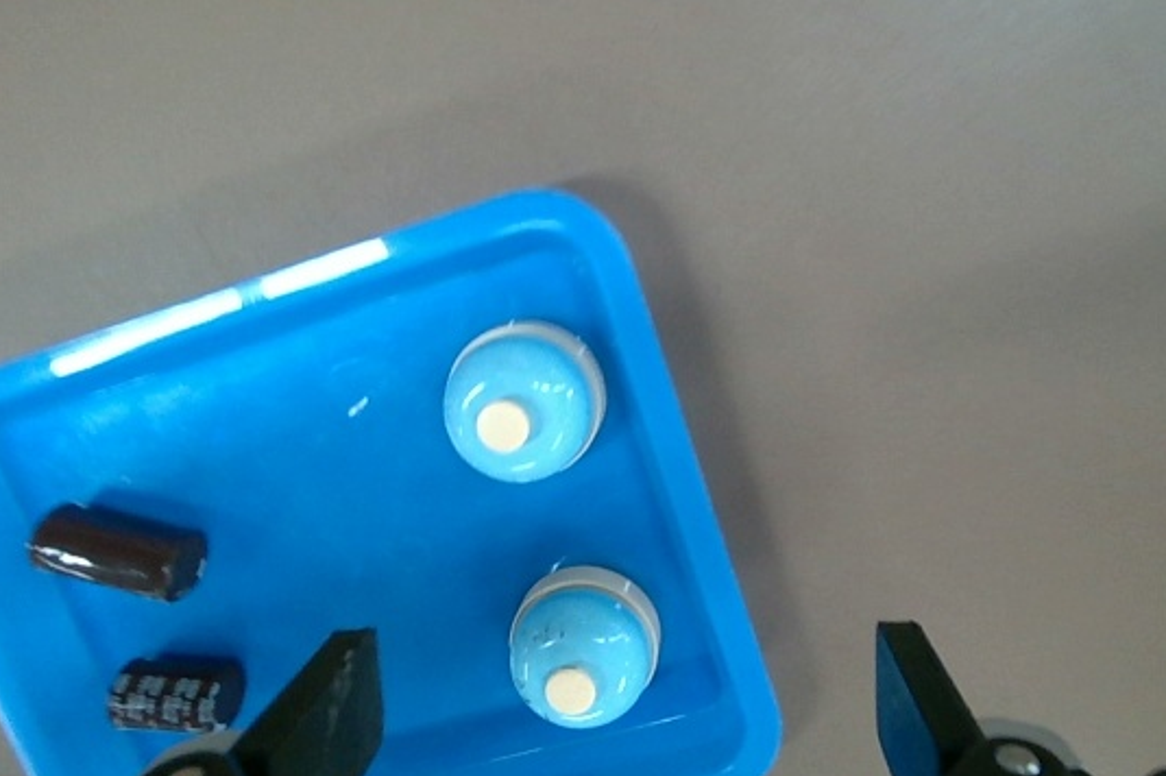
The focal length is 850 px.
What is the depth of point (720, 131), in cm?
32.8
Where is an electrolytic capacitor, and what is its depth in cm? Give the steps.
Location: (171, 694)
Opposite edges: (174, 731), (177, 659)
Apparent span = √((177 - 174)² + (731 - 659)²) = 72 px
Real span ≈ 3.0 cm
Distance from the camera = focal length × real span / apparent span = 850 × 3.0 / 72 = 35.4 cm
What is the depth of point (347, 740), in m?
0.134
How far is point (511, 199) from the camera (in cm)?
30.8
